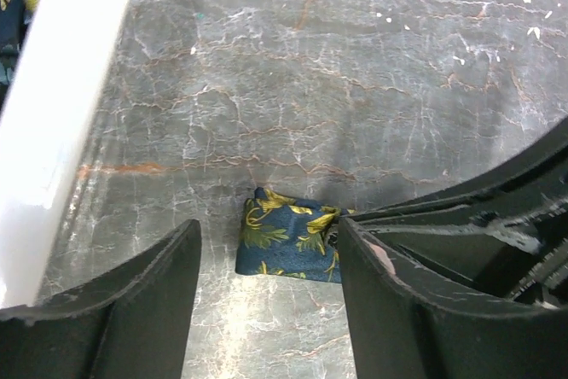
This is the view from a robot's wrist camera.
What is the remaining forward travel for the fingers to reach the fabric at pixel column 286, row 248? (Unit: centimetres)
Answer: 0.9 cm
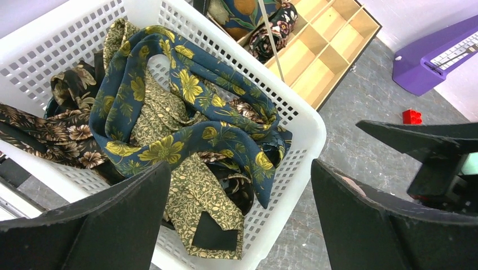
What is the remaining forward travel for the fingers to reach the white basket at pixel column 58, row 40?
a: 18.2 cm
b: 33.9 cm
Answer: a: 18.2 cm
